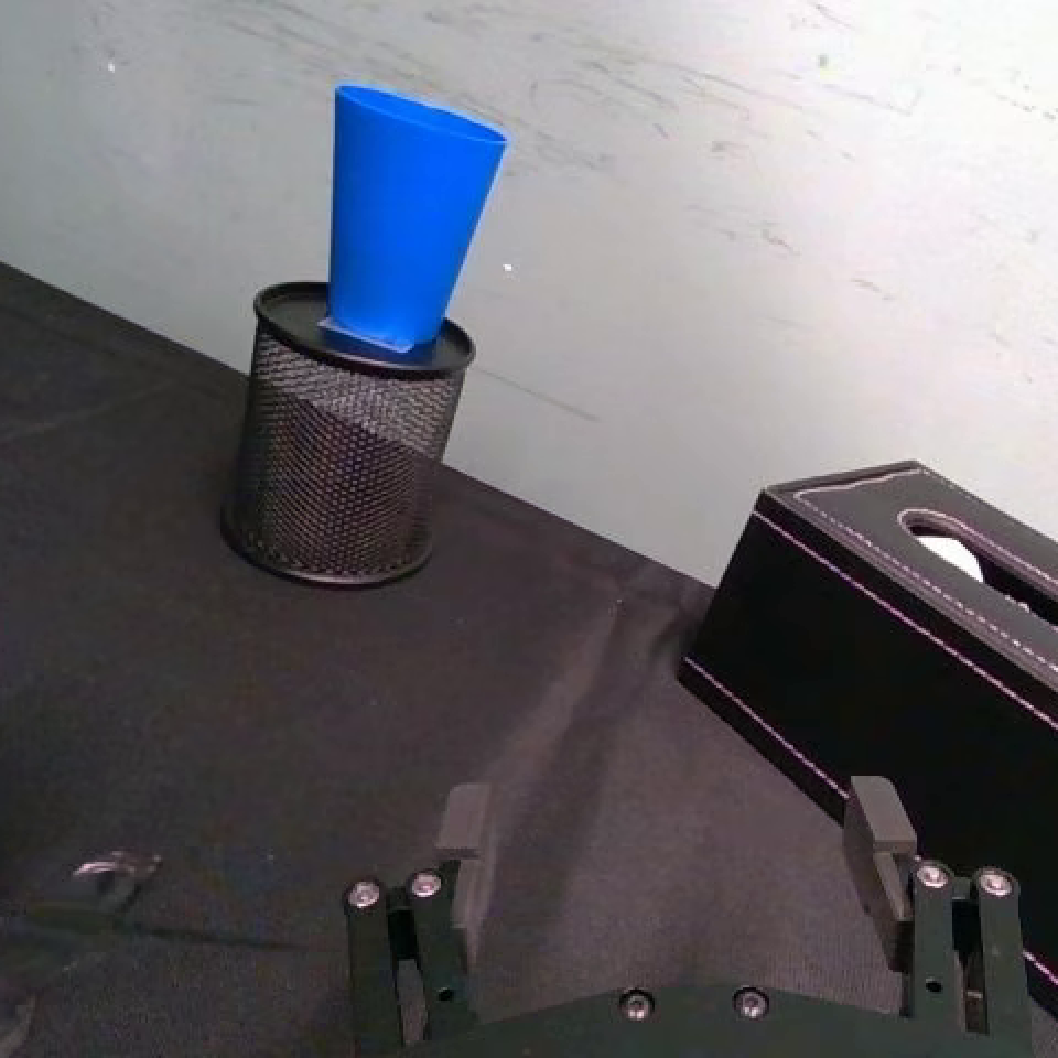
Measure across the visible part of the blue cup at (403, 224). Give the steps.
Physical size ~ 5.0 cm
Opposite edges: (334, 201), (468, 246)
Size in pixels = sqrt((468 - 334)**2 + (246 - 201)**2) = 141 px
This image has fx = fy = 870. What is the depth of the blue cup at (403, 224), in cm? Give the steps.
Distance = focal length * physical size / size in pixels = 870 * 5.0 / 141 = 30.9 cm
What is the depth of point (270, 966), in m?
0.21
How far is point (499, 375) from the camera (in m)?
0.73
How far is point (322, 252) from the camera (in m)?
0.74
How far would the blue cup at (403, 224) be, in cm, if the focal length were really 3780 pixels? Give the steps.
Distance = focal length * physical size / size in pixels = 3780 * 5.0 / 141 = 134.0 cm
